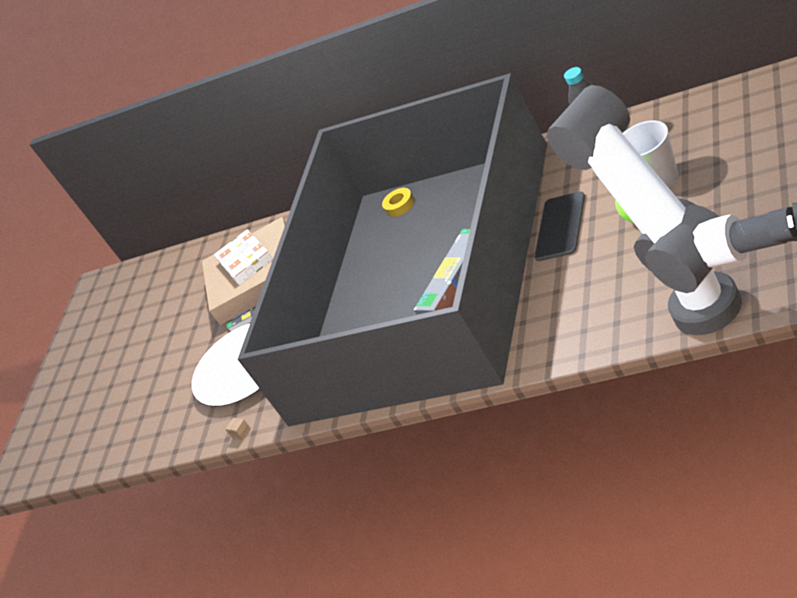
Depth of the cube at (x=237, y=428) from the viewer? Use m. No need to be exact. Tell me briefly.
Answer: The distance between the lens and the cube at (x=237, y=428) is 2.5 m.
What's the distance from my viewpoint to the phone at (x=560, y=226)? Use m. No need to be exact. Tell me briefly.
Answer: In camera coordinates, the phone at (x=560, y=226) has a depth of 2.5 m.
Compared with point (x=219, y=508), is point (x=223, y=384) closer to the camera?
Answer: yes
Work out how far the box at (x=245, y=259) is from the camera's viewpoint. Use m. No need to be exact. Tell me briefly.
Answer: The distance between the lens and the box at (x=245, y=259) is 2.8 m.
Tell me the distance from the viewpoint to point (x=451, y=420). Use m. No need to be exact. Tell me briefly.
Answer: From the lens, point (x=451, y=420) is about 3.2 m away.
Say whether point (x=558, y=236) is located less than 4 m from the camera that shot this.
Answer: yes
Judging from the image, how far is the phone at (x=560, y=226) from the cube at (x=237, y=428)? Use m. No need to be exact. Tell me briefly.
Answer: As the crow flies, the phone at (x=560, y=226) to the cube at (x=237, y=428) is 0.6 m.
